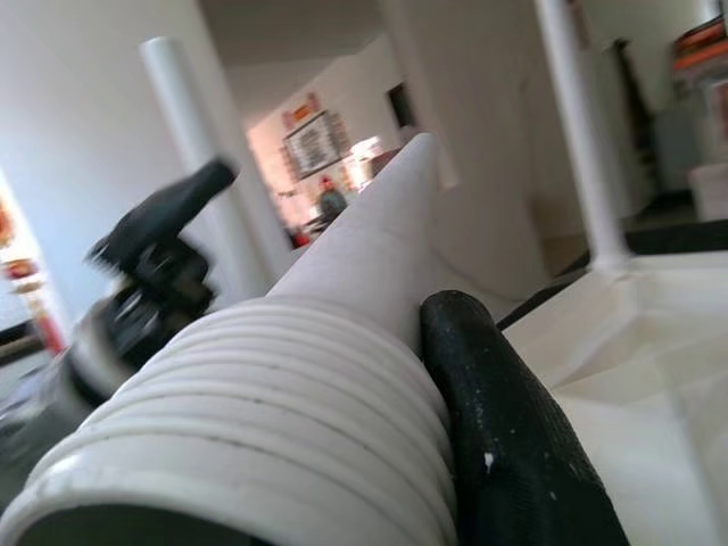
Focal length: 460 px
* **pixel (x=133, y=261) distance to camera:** 23.0 centimetres
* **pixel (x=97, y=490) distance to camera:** 5.5 centimetres
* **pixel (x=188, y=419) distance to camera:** 6.2 centimetres
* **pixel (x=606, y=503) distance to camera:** 6.2 centimetres
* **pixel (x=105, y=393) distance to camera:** 25.2 centimetres
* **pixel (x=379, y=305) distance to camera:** 8.4 centimetres
